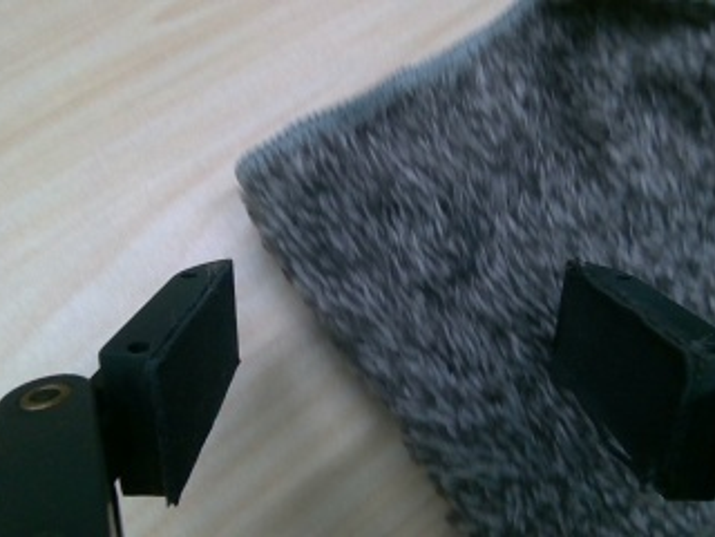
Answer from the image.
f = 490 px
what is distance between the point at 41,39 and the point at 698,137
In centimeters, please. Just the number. 20.0
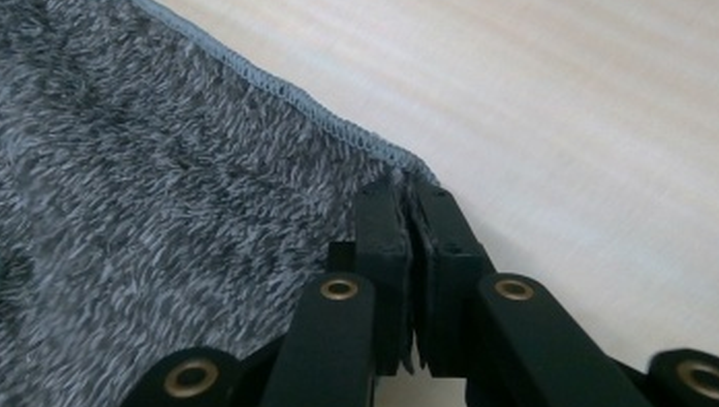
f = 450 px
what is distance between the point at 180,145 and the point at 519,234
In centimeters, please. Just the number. 10.5
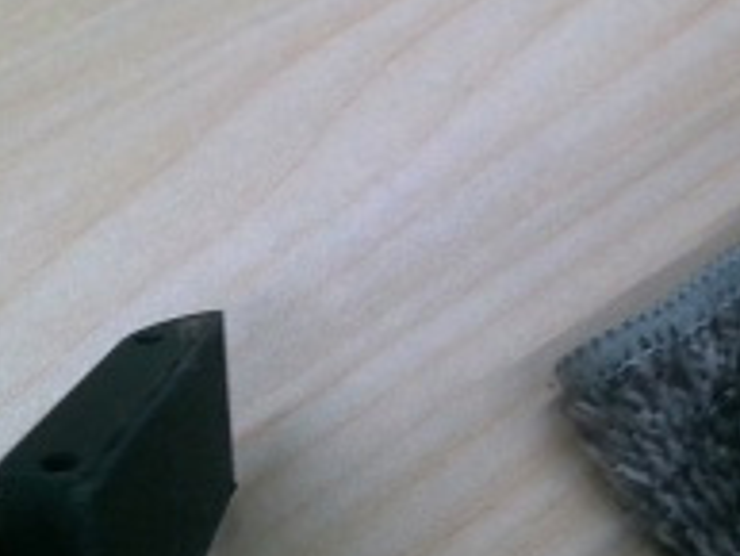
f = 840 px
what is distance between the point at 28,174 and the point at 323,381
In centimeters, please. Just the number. 5.7
